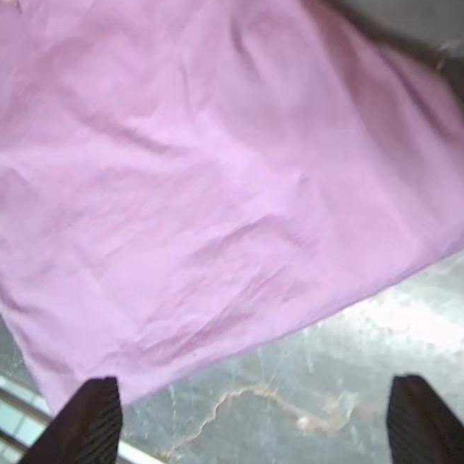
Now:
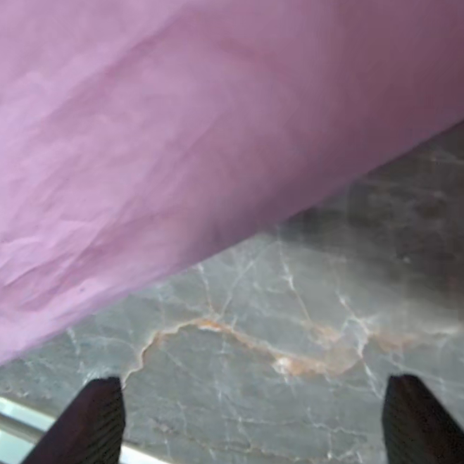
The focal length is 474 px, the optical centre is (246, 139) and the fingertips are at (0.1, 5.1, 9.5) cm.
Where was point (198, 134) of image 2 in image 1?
[269, 276]
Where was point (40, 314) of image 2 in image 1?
[164, 369]
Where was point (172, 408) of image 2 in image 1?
[230, 450]
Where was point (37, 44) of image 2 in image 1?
[192, 218]
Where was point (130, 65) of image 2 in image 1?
[238, 236]
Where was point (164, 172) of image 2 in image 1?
[249, 293]
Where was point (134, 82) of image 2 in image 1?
[239, 244]
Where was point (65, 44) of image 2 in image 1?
[207, 220]
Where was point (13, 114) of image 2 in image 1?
[172, 250]
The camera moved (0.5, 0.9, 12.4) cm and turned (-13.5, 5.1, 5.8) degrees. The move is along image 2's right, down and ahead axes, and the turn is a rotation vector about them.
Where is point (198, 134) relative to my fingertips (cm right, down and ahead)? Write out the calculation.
Same point in image 1: (269, 276)
Lens distortion: small, but non-square pixels can throw off triangulation
Depth: about 12.4 cm
Right of the camera = (x - centre x) * depth / focal length = (198 - 246) * 12.4 / 474 = -1.3 cm
Down from the camera = (y - centre y) * depth / focal length = (134 - 139) * 12.4 / 474 = -0.1 cm
From the fingertips = (right, down, depth) - fingertips = (-1.3, -0.1, 12.4) - (0.1, 5.1, 9.5) = (-1.4, -5.2, 2.9) cm
Between the fingers? no
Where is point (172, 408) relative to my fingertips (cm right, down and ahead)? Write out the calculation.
Same point in image 1: (230, 450)
Lens distortion: small, but non-square pixels can throw off triangulation
Depth: about 16.5 cm
Right of the camera: about -2.6 cm
Down from the camera: about 8.8 cm
From the fingertips = (right, down, depth) - fingertips = (-2.6, 8.8, 16.5) - (0.1, 5.1, 9.5) = (-2.7, 3.7, 7.0) cm
Between the fingers? no
